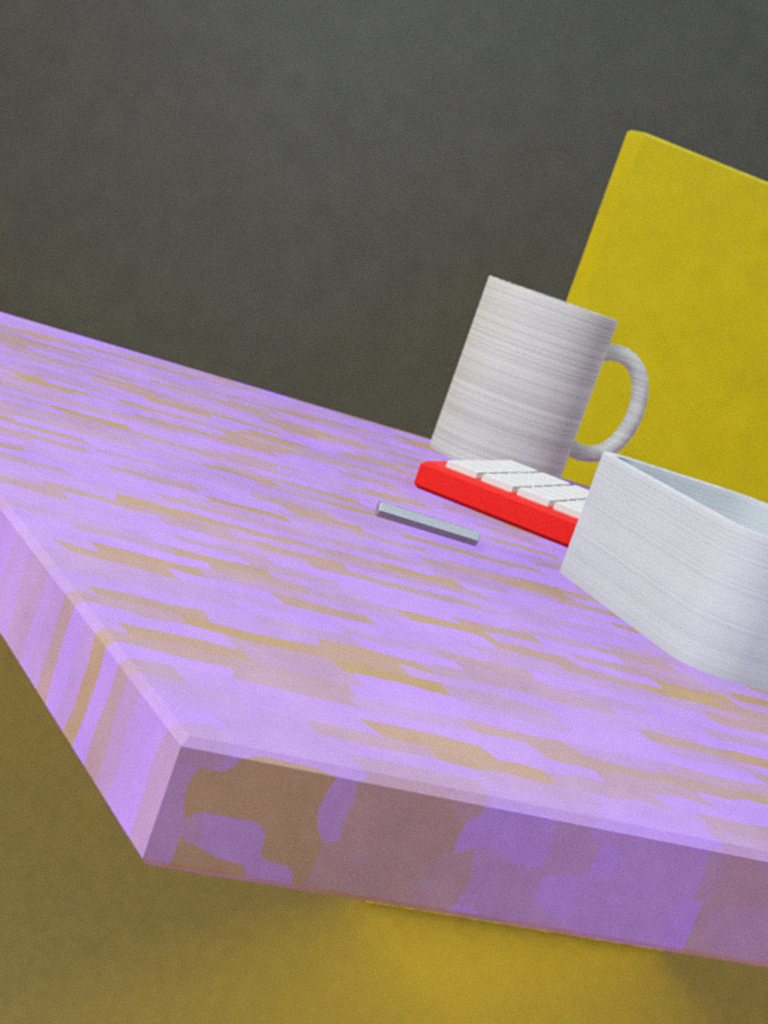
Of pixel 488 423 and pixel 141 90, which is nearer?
pixel 488 423

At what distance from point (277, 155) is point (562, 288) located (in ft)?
2.390

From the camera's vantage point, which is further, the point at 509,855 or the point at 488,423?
the point at 488,423

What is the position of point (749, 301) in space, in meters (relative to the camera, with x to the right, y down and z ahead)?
(0.573, -0.330, 2.976)

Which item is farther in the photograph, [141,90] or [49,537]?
[141,90]

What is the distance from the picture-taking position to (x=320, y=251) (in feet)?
14.488

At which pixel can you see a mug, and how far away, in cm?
(532, 382), 107.7 cm

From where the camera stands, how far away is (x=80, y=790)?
3065 mm

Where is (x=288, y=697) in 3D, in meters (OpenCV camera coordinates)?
(-0.023, 0.045, 0.457)

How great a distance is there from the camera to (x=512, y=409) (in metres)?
1.080

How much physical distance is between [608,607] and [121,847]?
2234 mm

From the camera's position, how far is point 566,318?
1072 millimetres

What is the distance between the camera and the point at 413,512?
786mm

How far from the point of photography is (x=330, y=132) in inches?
172.30

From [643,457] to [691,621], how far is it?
7.571ft

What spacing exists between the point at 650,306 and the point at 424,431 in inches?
62.87

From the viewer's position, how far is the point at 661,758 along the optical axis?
530 millimetres

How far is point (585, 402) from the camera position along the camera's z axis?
1.103 m
